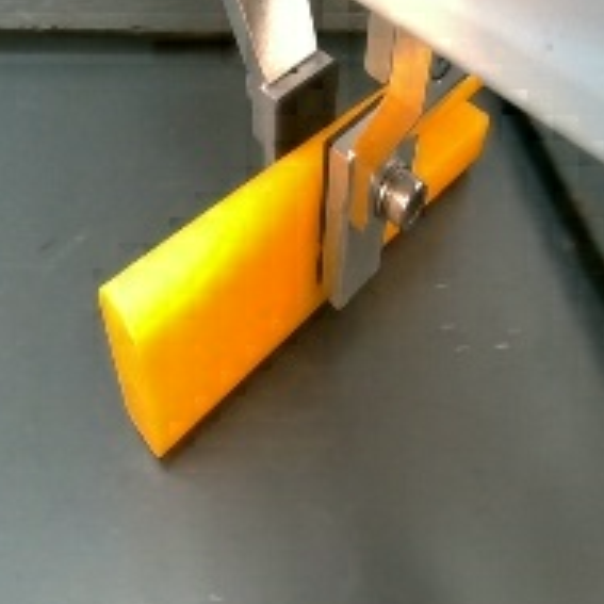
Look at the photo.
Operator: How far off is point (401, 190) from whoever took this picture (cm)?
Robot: About 12.1 centimeters.
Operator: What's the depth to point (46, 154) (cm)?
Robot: Roughly 18.5 centimeters from the viewpoint.
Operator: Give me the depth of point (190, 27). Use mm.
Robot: About 222 millimeters.
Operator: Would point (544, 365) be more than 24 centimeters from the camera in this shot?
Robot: no
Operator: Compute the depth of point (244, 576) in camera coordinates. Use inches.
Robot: Point (244, 576) sits about 4.5 inches away.
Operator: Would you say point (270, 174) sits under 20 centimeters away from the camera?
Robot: yes
